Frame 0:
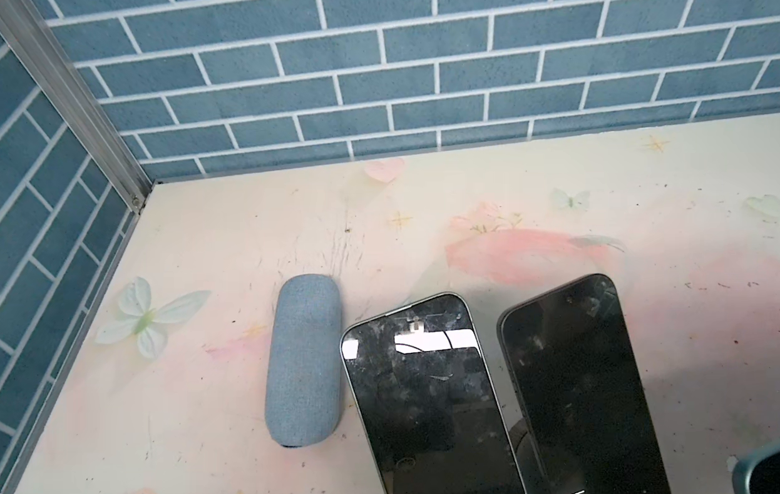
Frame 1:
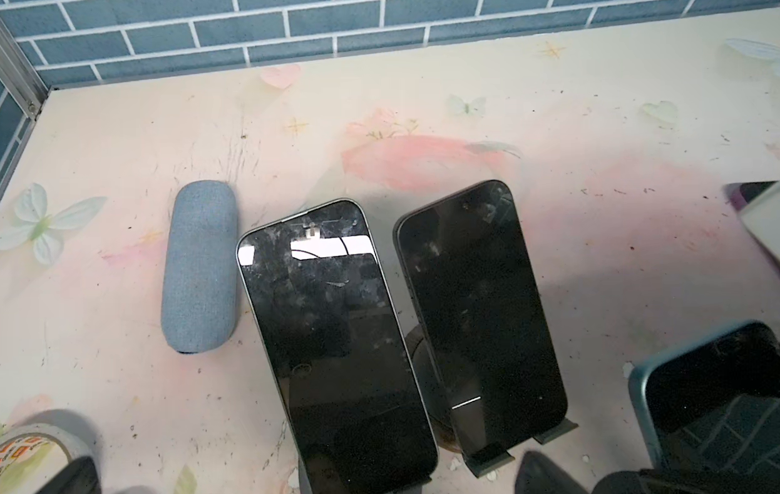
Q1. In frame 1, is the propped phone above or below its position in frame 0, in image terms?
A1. above

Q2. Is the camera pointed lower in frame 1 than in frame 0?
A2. yes

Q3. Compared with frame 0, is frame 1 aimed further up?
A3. no

